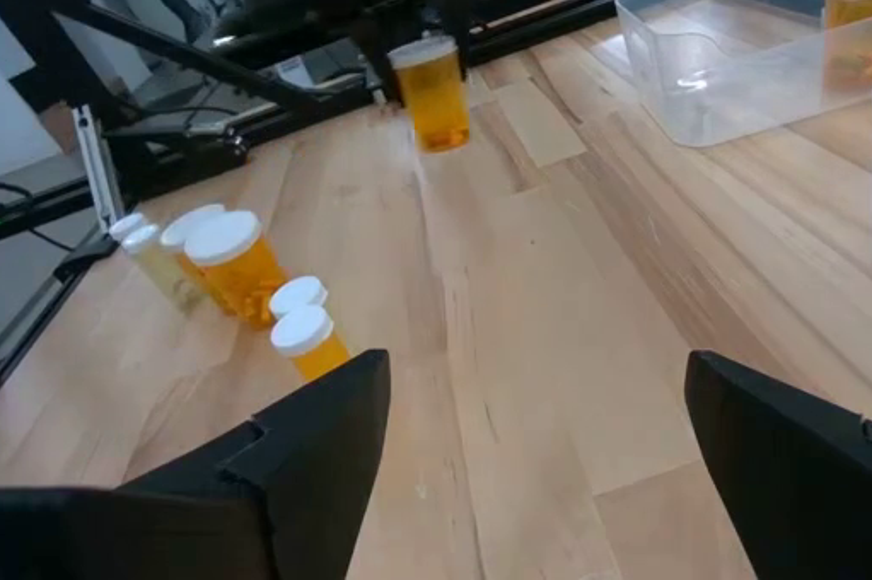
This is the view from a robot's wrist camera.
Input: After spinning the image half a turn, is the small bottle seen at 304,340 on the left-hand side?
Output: no
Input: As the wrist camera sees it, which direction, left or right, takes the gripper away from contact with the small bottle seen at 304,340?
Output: right
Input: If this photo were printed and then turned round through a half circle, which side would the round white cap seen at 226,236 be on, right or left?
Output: right
